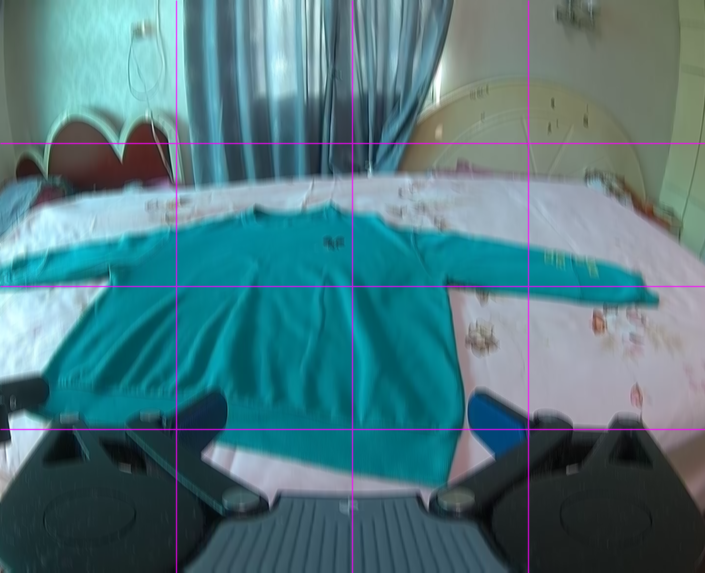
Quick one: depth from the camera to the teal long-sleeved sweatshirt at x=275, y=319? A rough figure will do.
42 centimeters
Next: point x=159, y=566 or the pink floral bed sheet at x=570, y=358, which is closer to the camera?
point x=159, y=566
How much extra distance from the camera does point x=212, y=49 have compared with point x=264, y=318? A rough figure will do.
106 centimeters
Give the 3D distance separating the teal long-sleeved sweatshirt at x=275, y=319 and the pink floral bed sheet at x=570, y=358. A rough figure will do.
35 centimeters
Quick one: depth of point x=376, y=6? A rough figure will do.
147 centimeters
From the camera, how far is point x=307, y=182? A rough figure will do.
87 centimeters
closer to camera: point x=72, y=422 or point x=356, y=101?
point x=72, y=422
